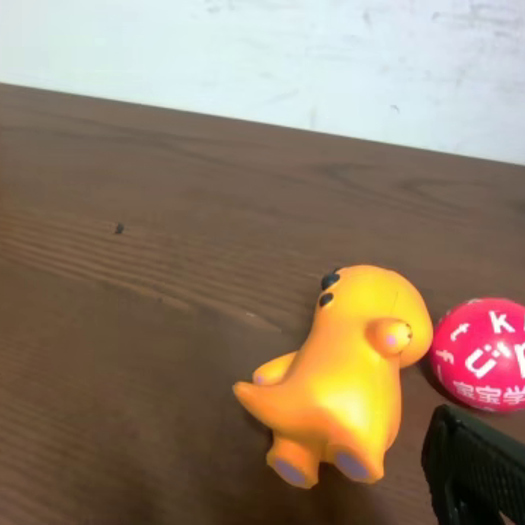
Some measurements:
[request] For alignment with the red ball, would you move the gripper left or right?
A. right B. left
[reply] A. right
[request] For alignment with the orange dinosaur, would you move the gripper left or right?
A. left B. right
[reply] B. right
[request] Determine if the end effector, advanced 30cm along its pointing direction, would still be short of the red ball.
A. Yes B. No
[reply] B. No
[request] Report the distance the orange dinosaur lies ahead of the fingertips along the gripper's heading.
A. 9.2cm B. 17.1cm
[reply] A. 9.2cm
